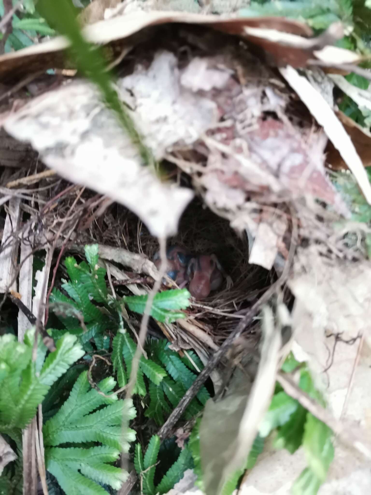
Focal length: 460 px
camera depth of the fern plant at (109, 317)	222 mm
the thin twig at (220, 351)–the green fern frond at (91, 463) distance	73 mm
